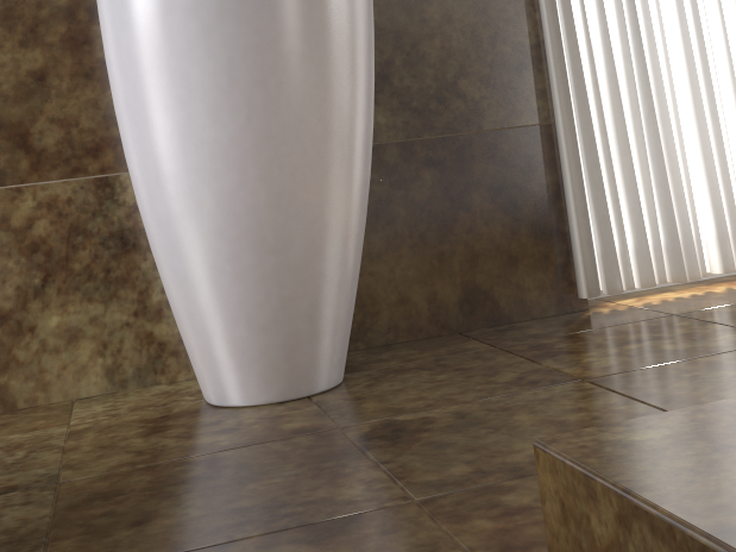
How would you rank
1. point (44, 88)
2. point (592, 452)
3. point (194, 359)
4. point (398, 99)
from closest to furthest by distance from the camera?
point (592, 452), point (194, 359), point (44, 88), point (398, 99)

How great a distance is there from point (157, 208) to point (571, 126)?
0.83 m

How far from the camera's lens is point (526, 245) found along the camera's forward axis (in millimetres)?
2008

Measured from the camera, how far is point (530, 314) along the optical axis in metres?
2.02

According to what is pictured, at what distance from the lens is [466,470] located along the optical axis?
44.9 inches

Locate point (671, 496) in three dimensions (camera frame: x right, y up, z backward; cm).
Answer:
(16, -11, -59)

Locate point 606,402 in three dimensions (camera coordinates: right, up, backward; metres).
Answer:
(0.29, -0.15, -1.33)

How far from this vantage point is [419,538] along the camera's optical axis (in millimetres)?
969

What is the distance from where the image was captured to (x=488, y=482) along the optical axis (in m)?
1.09

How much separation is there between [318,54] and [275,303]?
36cm

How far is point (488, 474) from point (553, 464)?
0.42 metres

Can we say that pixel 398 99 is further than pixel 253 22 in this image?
Yes

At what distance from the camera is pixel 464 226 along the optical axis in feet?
6.49

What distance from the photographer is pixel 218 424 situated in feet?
4.95

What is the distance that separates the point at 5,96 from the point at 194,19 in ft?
1.67

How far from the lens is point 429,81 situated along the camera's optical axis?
1.94 m

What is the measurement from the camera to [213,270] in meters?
1.53

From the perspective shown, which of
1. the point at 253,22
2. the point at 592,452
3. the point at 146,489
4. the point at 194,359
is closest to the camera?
the point at 592,452

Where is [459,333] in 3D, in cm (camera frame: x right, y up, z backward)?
(17, -10, -198)

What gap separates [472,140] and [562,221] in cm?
24

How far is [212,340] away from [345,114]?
372 millimetres

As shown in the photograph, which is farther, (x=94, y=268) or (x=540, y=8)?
(x=540, y=8)

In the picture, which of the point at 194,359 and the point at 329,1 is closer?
the point at 329,1
